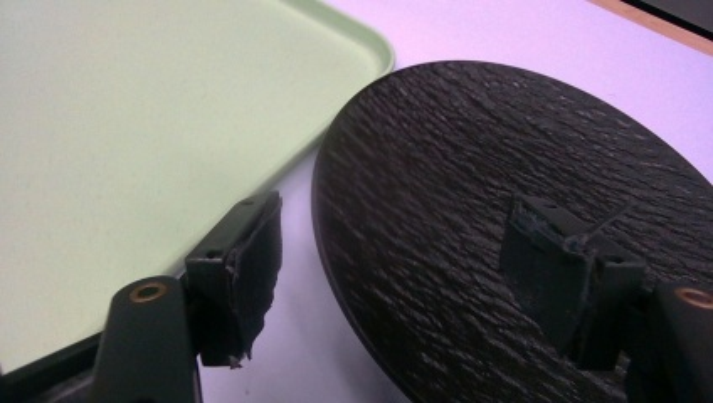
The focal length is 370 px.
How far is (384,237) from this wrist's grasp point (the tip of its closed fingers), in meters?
0.041

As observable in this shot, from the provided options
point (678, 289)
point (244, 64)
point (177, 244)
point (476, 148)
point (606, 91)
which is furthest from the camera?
point (606, 91)

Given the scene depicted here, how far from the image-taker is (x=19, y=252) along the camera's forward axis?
14.0cm

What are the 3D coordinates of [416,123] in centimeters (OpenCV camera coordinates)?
(3.1, -4.0, 18.9)

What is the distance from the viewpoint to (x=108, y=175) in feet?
0.539

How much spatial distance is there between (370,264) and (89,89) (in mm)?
173

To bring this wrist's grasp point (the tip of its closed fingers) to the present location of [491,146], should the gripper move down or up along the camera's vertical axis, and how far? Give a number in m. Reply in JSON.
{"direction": "up", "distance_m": 0.035}

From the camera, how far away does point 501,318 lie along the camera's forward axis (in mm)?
142

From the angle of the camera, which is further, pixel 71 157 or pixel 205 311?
pixel 71 157

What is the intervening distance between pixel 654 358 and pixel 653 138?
197 mm

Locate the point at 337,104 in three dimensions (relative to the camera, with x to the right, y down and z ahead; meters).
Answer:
(-0.011, -0.056, 0.213)

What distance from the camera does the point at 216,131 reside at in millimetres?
188

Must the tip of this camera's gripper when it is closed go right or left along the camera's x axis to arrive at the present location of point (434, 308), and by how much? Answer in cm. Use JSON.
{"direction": "right", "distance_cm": 2.1}

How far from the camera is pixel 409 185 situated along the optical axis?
0.557 feet

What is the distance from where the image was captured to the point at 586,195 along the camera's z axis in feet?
0.613

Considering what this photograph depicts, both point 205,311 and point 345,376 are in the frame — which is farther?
point 345,376

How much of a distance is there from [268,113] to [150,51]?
0.083 meters

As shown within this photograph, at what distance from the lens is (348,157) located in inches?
6.69

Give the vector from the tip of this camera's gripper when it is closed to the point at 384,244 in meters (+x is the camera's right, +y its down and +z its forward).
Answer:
(0.003, 0.011, 0.038)

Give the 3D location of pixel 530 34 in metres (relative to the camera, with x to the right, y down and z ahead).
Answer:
(0.143, -0.137, 0.297)

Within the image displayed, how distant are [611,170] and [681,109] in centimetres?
13.9

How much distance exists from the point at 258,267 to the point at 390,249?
3.07 inches

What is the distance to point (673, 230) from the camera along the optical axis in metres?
0.179

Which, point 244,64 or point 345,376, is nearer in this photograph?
point 345,376

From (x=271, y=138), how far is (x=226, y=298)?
5.27 inches

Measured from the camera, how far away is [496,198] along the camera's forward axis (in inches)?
6.91

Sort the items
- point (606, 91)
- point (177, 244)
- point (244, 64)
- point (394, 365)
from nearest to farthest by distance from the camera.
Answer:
point (394, 365) < point (177, 244) < point (244, 64) < point (606, 91)
